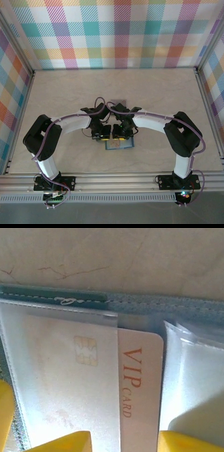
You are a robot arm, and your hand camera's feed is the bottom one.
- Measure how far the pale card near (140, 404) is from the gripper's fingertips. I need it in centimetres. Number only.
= 1.5
